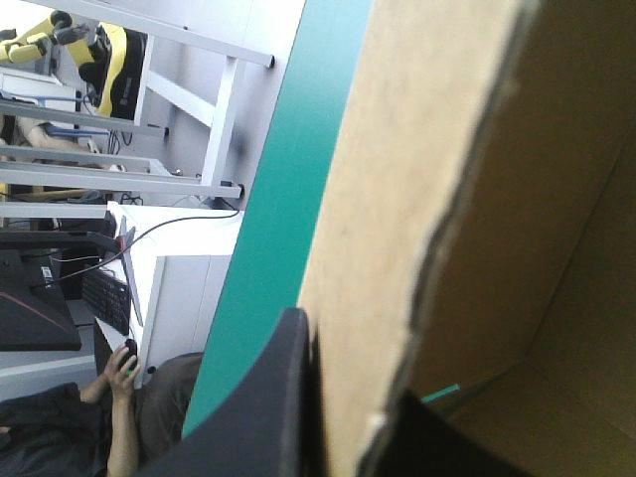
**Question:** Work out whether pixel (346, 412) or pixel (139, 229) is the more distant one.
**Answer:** pixel (139, 229)

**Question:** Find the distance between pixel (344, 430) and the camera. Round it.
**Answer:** 3 in

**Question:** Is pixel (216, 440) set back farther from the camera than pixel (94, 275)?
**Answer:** nope

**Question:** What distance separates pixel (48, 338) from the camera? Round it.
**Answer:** 44 in

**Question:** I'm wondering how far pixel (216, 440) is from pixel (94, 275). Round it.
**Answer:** 60 in

